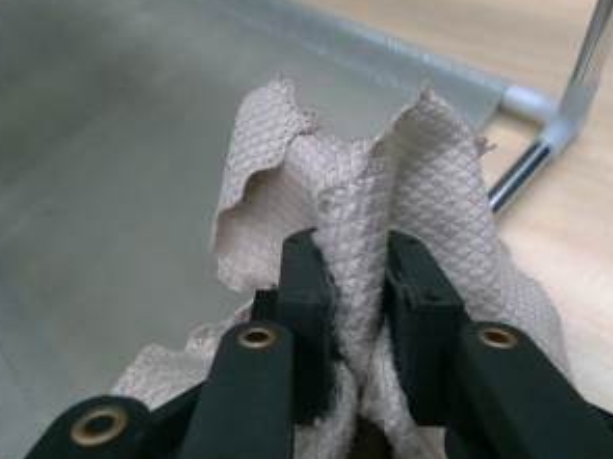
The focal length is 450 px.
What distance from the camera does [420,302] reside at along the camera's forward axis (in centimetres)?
7.5

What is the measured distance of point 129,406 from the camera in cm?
6.0

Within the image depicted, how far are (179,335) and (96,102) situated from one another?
175 mm

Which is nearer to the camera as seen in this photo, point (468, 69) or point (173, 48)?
point (468, 69)

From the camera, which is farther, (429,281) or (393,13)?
(393,13)

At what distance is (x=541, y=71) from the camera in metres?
0.228

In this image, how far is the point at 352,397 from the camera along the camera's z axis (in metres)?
0.084

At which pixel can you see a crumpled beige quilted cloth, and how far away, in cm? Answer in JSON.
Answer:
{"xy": [358, 185], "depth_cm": 9.3}

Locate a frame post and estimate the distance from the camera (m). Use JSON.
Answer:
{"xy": [584, 73], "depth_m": 0.185}

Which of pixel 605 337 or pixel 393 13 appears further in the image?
pixel 393 13

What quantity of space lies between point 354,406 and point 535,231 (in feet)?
0.430

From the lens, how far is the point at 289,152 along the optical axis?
0.117 m

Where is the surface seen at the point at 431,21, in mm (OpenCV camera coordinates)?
(73, -122, 266)

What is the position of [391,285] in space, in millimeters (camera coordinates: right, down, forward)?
(17, 11, 89)

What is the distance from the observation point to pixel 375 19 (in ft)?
0.910

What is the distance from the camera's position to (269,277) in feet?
0.438

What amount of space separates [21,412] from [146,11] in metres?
0.281

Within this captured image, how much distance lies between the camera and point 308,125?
0.392ft

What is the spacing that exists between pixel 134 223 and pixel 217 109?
8.2cm
